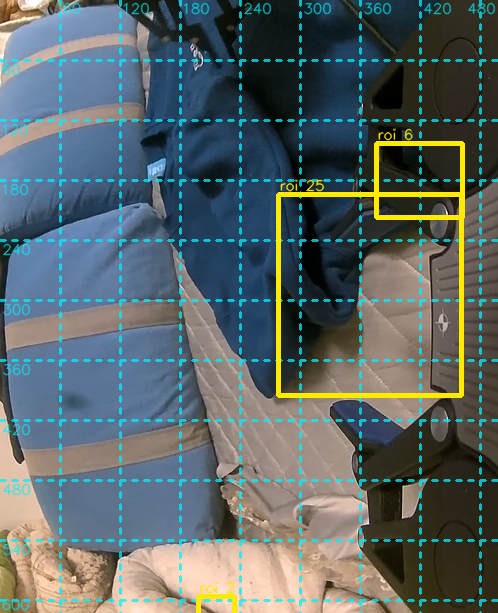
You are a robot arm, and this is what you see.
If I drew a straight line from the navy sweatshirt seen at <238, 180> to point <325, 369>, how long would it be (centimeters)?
18.5 centimetres
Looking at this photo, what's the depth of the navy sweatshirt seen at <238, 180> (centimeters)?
30.0 centimetres
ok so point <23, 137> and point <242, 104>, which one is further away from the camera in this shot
Point <23, 137>
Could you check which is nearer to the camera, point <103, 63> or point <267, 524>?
Point <267, 524>
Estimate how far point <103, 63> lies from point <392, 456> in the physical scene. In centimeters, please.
73.8 centimetres
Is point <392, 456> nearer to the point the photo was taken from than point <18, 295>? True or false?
True
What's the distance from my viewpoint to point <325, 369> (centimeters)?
28.6 centimetres
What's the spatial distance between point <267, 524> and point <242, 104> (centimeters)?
46.7 centimetres
